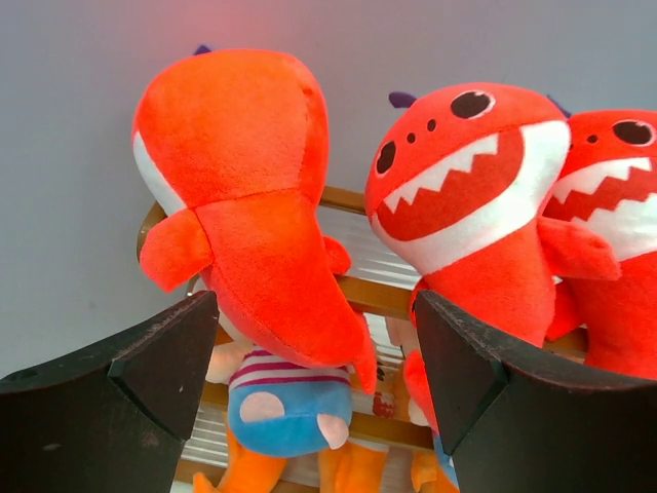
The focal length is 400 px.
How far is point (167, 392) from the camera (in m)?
0.104
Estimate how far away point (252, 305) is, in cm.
20.2
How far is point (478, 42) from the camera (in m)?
0.324
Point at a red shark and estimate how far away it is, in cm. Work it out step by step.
Location: (466, 168)
Endpoints: (411, 107), (558, 274)
Size in the image = √((558 − 411)² + (274 − 107)²) = 222 px
Actual size ≈ 12.6 cm
Depth = focal length × actual size ÷ size in the image = 400 × 12.6 ÷ 222 = 22.7 cm
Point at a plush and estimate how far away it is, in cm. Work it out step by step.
Location: (231, 128)
Endpoints: (206, 52), (266, 349)
Size in the image = √((266 − 206)² + (349 − 52)²) = 303 px
Actual size ≈ 16.3 cm
Depth = focal length × actual size ÷ size in the image = 400 × 16.3 ÷ 303 = 21.5 cm
